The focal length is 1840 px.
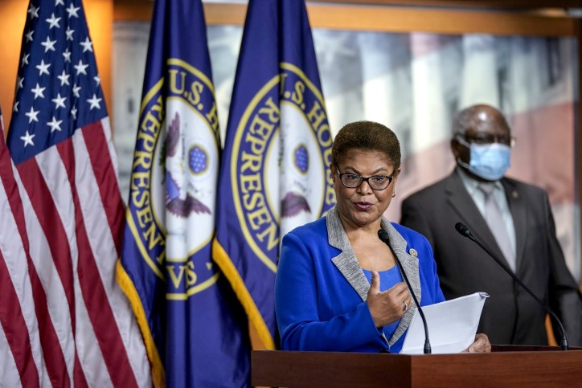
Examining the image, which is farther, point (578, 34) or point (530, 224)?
point (578, 34)

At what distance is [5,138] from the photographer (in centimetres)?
842

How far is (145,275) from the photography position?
8579mm

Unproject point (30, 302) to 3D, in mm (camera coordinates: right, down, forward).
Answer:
(-1151, 480, 8134)

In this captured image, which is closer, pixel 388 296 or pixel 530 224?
pixel 388 296

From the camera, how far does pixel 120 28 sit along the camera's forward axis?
31.6 feet

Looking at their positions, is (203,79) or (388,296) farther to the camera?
(203,79)

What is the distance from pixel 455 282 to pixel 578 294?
0.69 meters

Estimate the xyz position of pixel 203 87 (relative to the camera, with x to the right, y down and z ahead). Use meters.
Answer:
(-0.42, -0.51, 8.81)

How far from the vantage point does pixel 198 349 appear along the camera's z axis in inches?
337

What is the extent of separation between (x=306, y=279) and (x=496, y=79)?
230 inches

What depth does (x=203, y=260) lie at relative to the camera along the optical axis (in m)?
8.63

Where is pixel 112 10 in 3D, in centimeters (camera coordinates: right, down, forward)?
(-93, -96, 959)

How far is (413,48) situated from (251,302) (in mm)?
2477

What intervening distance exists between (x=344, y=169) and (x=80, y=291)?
11.1 ft

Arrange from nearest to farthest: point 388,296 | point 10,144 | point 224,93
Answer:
1. point 388,296
2. point 10,144
3. point 224,93

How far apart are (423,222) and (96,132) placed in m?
1.62

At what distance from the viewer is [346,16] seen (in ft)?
33.9

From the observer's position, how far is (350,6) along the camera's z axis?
10.3 metres

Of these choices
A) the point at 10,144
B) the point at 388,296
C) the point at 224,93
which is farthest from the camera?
the point at 224,93

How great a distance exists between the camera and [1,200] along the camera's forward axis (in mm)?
8142

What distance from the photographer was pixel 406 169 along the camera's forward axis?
412 inches

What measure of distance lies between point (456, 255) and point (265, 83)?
1.26 meters
